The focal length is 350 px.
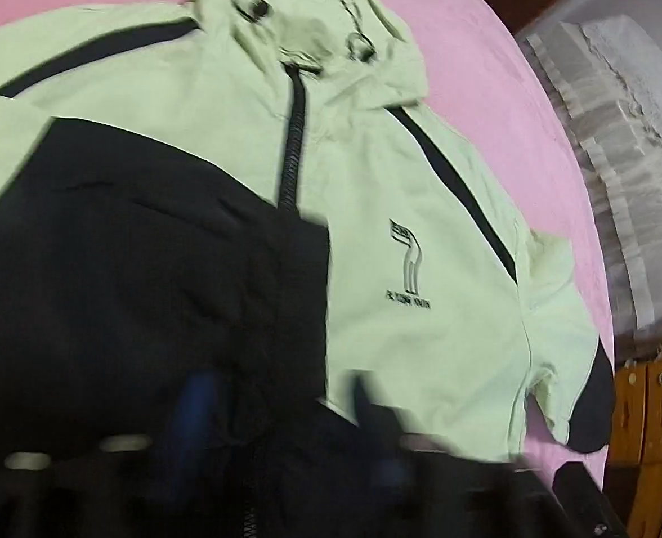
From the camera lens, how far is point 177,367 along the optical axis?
14.4 centimetres

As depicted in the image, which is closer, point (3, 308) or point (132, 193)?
point (3, 308)

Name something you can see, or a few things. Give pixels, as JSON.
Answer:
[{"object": "zipper", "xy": [294, 142]}, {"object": "wooden cabinet", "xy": [646, 406]}]

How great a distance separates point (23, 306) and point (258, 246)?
0.13m

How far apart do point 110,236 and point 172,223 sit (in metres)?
0.03

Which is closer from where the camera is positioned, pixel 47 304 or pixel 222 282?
pixel 47 304

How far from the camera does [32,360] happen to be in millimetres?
104

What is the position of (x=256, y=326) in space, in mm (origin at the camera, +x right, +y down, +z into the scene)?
(-37, 29, 171)

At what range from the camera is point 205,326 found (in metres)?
0.16

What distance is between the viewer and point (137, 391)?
0.13 meters

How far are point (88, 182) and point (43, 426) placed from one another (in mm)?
126

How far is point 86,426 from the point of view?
112mm

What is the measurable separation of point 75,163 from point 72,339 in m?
0.10

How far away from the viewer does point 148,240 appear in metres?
0.15

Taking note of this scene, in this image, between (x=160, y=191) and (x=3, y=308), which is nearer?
(x=3, y=308)

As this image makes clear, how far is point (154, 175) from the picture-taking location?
0.17 metres

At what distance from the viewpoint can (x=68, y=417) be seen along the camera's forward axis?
108 millimetres

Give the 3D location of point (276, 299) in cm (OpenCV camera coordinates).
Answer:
(-2.9, 1.6, 18.1)
